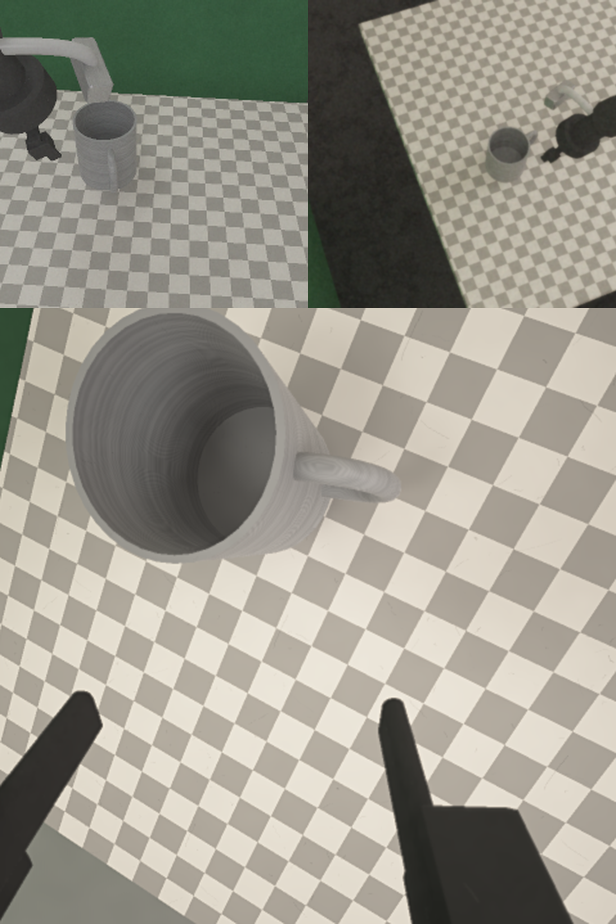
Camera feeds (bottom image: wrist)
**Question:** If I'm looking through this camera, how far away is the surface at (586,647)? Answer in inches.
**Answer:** 7.6 inches, roughly.

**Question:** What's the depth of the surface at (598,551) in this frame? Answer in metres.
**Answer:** Depth: 0.184 metres.

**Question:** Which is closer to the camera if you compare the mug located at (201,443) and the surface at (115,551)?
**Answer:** The mug located at (201,443).

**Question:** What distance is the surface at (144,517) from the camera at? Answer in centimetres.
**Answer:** Maybe 16.1 centimetres.

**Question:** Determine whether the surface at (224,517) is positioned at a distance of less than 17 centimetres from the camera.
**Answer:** No.

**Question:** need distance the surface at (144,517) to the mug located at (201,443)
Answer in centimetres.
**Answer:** They're about 7.2 centimetres apart.

